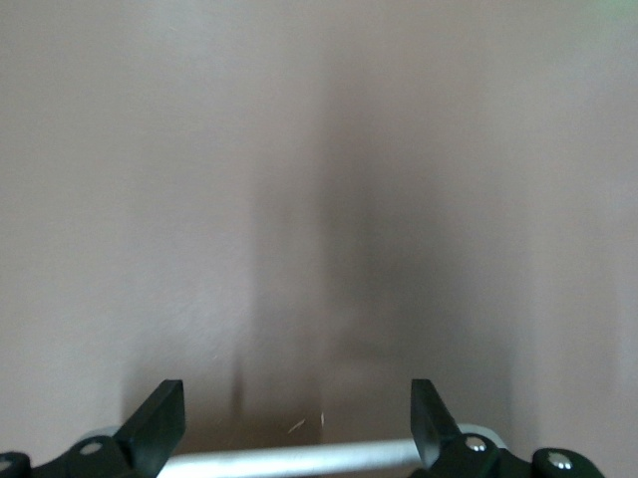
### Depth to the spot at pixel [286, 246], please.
35.9 centimetres

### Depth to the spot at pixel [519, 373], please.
38.1 centimetres

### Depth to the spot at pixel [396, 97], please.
39.0 centimetres

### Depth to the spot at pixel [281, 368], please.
34.7 centimetres

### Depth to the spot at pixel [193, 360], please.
33.7 centimetres

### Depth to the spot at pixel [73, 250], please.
33.2 centimetres

